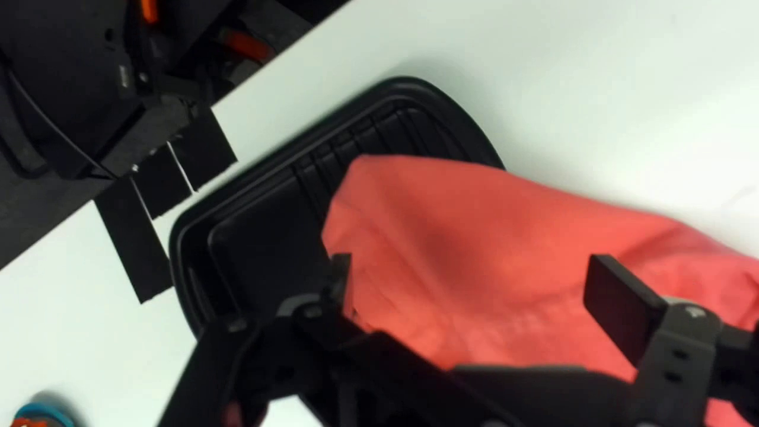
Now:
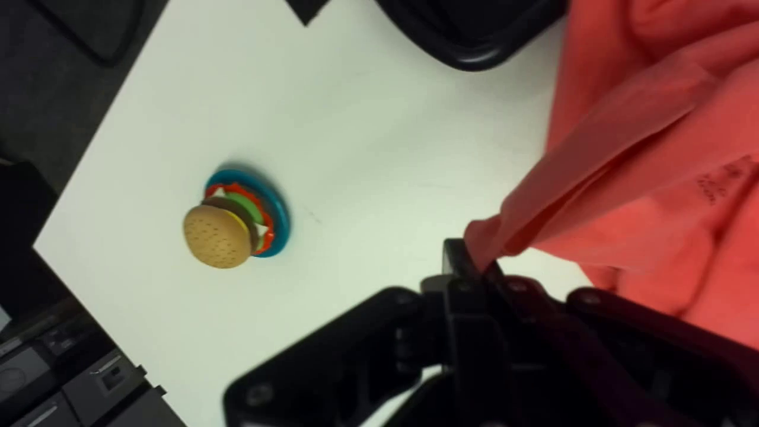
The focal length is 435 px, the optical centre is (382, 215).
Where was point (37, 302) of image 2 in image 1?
out of view
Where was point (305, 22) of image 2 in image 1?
[140, 302]
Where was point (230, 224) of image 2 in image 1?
out of view
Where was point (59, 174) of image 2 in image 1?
out of view
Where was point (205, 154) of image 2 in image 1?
[28, 378]
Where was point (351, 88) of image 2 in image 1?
[167, 362]
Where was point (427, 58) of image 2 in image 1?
hidden
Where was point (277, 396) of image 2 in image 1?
on the gripper
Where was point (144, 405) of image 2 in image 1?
out of view
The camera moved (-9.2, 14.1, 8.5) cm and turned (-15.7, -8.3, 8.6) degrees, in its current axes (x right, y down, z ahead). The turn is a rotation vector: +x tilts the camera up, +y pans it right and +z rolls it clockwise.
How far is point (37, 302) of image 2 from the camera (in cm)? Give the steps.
In image 1: out of view, so can't triangulate
Estimated depth ~ 201.9 cm
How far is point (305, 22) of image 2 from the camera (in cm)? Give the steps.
In image 1: (140, 302)
Lens distortion: small
Corrected for the turn = (140, 302) rotated by (15.7, 8.3, -8.6) degrees = (227, 208)
Disparity in y = 208 - 22 = 186 px
Pixels from centre = 208 - 215 = -7 px
Depth = (focal length * move down - pixels from centre * move ahead) / disparity = (435 * 14.1 - (-7) * 8.5) / 186 = (6133.5 - (-59.5)) / 186 = 6193 / 186 = 33.3 cm
